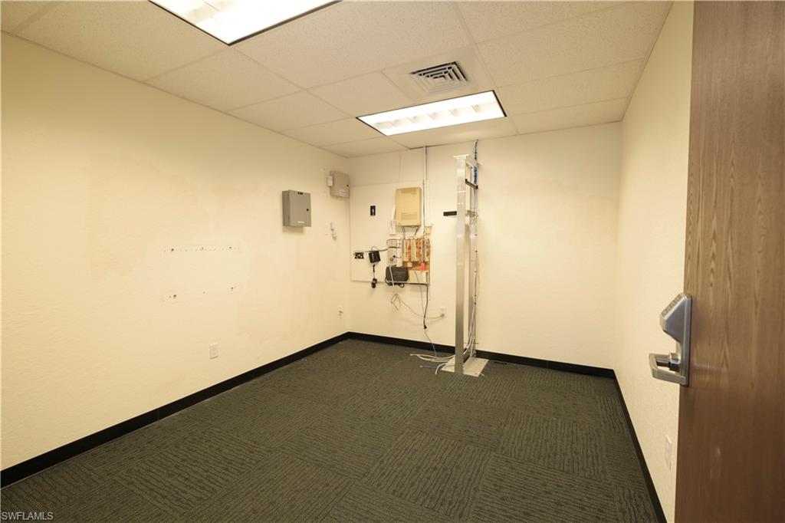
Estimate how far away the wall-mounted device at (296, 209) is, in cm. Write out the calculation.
Opposite edges: (296, 190), (296, 227)
True size ~ 40.4 cm
Size in pixels = 227 - 190 = 37 px
Focal length ~ 330 px
Distance from the camera = focal length * true size / size in pixels = 330 * 40.4 / 37 = 360.3 cm
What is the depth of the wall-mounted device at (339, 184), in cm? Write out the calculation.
Opposite edges: (338, 171), (338, 197)
True size ~ 33.9 cm
Size in pixels = 197 - 171 = 26 px
Distance from the camera = focal length * true size / size in pixels = 330 * 33.9 / 26 = 430.3 cm
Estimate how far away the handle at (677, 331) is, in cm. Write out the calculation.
Opposite edges: (680, 293), (677, 384)
True size ~ 23.6 cm
Size in pixels = sqrt((680 - 677)**2 + (384 - 293)**2) = 91 px
Distance from the camera = focal length * true size / size in pixels = 330 * 23.6 / 91 = 85.6 cm
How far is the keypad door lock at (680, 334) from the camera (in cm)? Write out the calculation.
Opposite edges: (680, 293), (675, 384)
True size ~ 23.4 cm
Size in pixels = sqrt((680 - 675)**2 + (384 - 293)**2) = 91 px
Distance from the camera = focal length * true size / size in pixels = 330 * 23.4 / 91 = 84.9 cm
